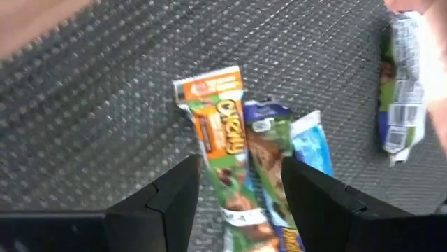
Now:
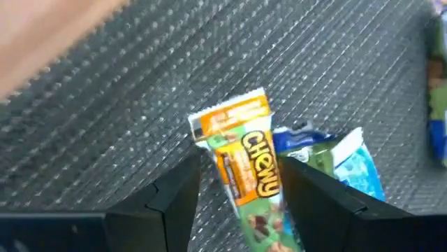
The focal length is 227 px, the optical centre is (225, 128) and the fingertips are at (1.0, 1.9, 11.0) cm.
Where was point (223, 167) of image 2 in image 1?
[199, 126]
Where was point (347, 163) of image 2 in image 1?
[303, 136]
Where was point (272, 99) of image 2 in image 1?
[245, 78]
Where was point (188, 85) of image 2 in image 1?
[176, 57]
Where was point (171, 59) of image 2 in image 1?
[163, 33]
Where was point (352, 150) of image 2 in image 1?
[308, 127]
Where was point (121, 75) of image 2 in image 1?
[119, 42]
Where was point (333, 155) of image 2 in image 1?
[292, 128]
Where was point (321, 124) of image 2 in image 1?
[286, 104]
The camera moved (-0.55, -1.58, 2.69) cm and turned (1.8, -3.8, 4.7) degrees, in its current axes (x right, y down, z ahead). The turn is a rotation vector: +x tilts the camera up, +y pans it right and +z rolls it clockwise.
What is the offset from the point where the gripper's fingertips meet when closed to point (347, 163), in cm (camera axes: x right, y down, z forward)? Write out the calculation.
Match in image 1: (303, 136)
Lens distortion: small
Without the rotation = (303, 136) rotated by (-1.8, 3.8, -4.7) degrees = (321, 136)
Parallax in y = 136 - 163 = -27 px
Pixels from centre = 136 - 128 = 8 px
Depth = (focal length · move down - pixels from centre · move ahead) / parallax = (227 · (-1.58) - 8 · 2.69) / (-27) = (-358.66 - 21.52) / (-27) = -380.18 / (-27) = 14.1 cm
Right of the camera = (x - centre x) · depth / focal length = (347 - 225) · 14.1 / 227 = 7.6 cm
Down from the camera = (y - centre y) · depth / focal length = (163 - 128) · 14.1 / 227 = 2.2 cm
From the fingertips = (right, down, depth) - fingertips = (7.6, 2.2, 14.1) - (1.0, 1.9, 11.0) = (6.6, 0.3, 3.1) cm
If I closed now, would that point be between the fingertips? no
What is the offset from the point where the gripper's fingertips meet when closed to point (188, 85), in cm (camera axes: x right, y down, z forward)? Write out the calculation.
Match in image 1: (176, 57)
Lens distortion: small
Without the rotation = (176, 57) rotated by (-1.8, 3.8, -4.7) degrees = (187, 69)
Parallax in y = 69 - 85 = -16 px
Pixels from centre = 69 - 128 = -59 px
Depth = (focal length · move down - pixels from centre · move ahead) / parallax = (227 · (-1.58) - (-59) · 2.69) / (-16) = (-358.66 - (-158.71)) / (-16) = -199.95 / (-16) = 12.5 cm
Right of the camera = (x - centre x) · depth / focal length = (188 - 225) · 12.5 / 227 = -2.0 cm
Down from the camera = (y - centre y) · depth / focal length = (85 - 128) · 12.5 / 227 = -2.4 cm
From the fingertips = (right, down, depth) - fingertips = (-2.0, -2.4, 12.5) - (1.0, 1.9, 11.0) = (-3.0, -4.3, 1.5) cm
If I closed now, would that point be between the fingertips? no
